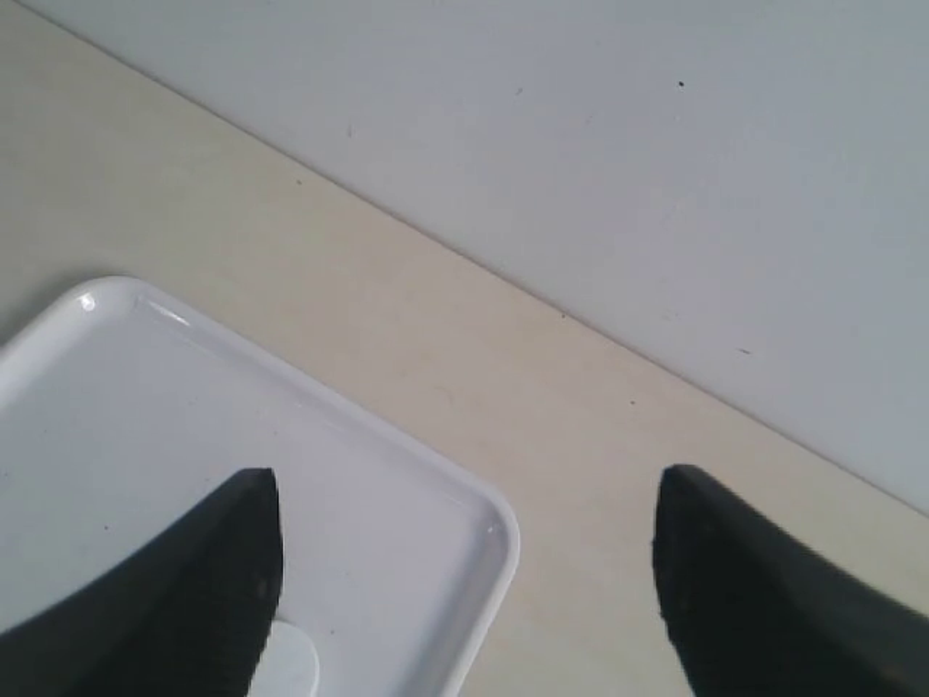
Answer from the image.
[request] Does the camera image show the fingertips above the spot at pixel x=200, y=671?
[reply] yes
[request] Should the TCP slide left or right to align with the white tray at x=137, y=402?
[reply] left
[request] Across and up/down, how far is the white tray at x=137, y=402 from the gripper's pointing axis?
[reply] 156 mm left, 86 mm down
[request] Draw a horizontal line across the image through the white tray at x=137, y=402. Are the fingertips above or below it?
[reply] below
